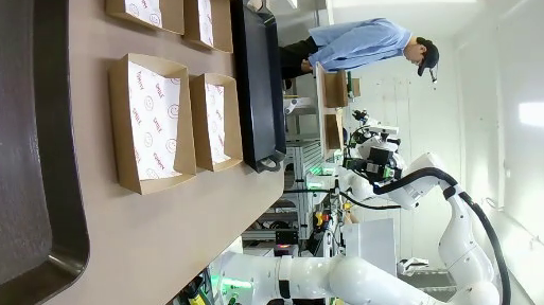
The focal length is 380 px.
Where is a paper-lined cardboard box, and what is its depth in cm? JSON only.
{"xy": [223, 106], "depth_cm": 65.1}
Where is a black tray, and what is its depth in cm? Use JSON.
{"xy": [13, 241], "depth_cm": 24.4}
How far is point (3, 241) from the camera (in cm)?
23.5
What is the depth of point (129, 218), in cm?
40.5
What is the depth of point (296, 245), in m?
2.588
